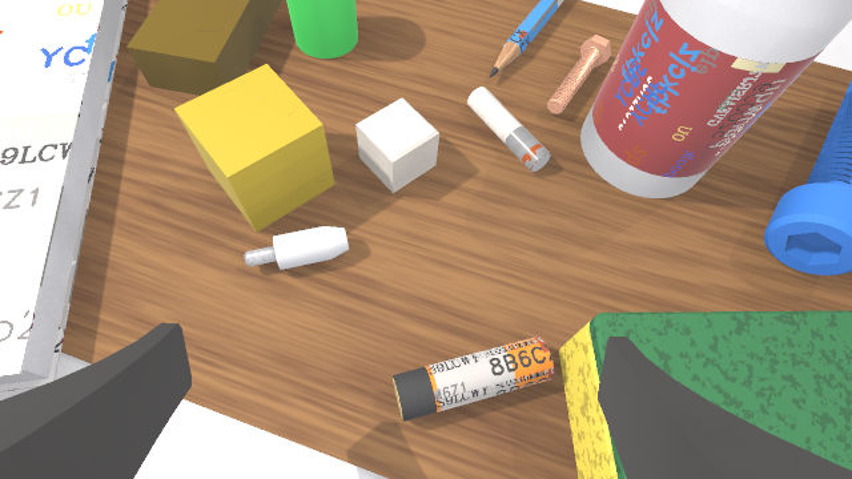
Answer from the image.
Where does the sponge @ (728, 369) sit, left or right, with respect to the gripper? Right
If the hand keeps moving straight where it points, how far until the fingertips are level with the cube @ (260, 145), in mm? 65 millimeters
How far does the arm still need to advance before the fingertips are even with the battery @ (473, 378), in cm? 3.1 centimeters
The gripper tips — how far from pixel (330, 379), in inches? 2.3 inches
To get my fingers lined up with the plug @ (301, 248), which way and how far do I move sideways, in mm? Left by 38 millimeters
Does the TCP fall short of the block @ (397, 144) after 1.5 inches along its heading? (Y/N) Y
